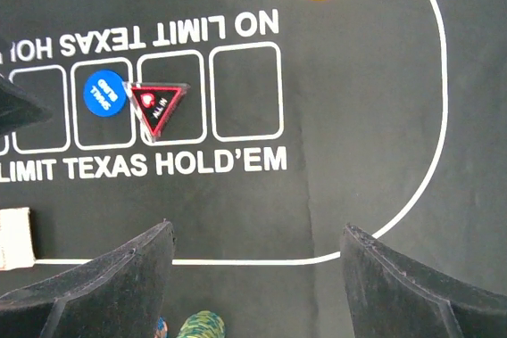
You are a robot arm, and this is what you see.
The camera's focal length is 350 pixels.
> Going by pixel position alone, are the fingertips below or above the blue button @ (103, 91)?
below
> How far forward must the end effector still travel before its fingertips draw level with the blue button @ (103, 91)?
roughly 237 mm
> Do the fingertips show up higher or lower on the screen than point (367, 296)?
higher
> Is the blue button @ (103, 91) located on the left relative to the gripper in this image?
yes
